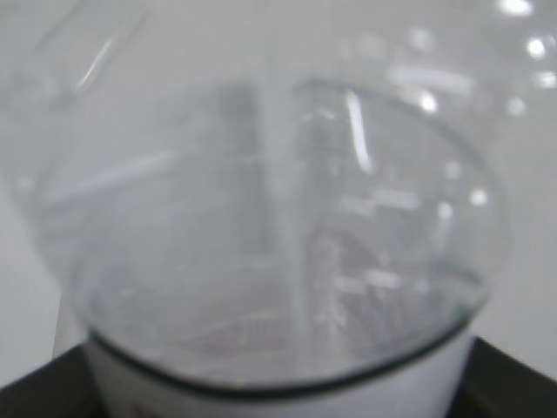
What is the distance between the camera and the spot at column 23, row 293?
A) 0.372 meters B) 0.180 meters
A) 0.372 meters
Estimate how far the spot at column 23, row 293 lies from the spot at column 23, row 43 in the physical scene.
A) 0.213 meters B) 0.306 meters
A) 0.213 meters
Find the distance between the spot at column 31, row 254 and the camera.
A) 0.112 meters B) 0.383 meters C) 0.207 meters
B) 0.383 meters
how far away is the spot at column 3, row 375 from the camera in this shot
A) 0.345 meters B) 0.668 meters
A) 0.345 meters
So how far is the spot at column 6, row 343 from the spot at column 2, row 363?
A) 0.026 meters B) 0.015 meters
B) 0.015 meters
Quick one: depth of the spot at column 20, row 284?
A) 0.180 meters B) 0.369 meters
B) 0.369 meters
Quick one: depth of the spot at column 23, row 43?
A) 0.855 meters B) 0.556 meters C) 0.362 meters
C) 0.362 meters
